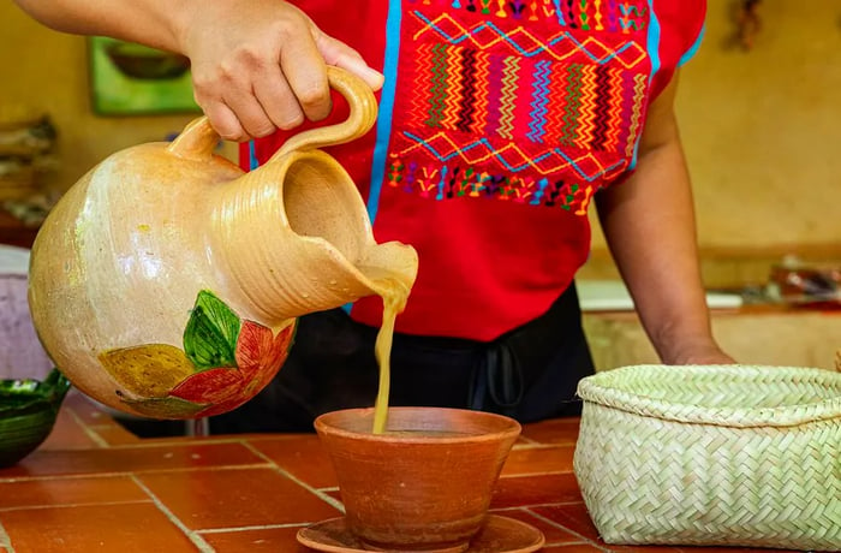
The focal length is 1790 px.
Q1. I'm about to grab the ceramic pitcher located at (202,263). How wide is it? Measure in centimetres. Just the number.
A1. 22

